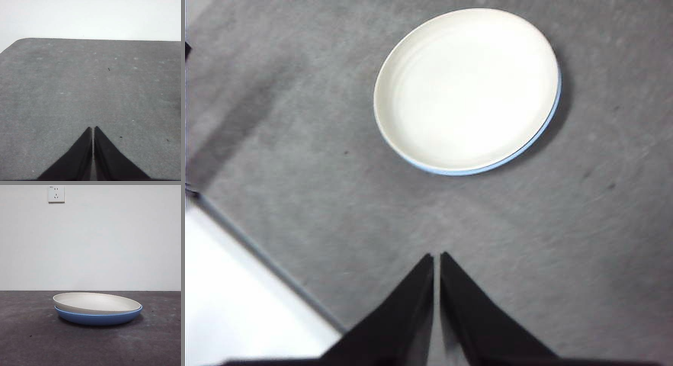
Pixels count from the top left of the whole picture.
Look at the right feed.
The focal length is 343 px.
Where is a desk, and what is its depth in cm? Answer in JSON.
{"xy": [582, 252], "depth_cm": 31.1}
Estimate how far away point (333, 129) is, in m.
0.451
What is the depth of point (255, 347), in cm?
36.7
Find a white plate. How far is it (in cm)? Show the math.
Pixel: (468, 87)
Opposite edges: (384, 138), (550, 45)
Size in pixels = √((550 − 384)² + (138 − 45)²) = 190 px
True size ≈ 20.4 cm
Distance from the camera = focal length × true size ÷ size in pixels = 343 × 20.4 ÷ 190 = 36.8 cm
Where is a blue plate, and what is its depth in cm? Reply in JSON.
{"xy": [531, 141], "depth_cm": 34.1}
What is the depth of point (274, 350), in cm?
36.0
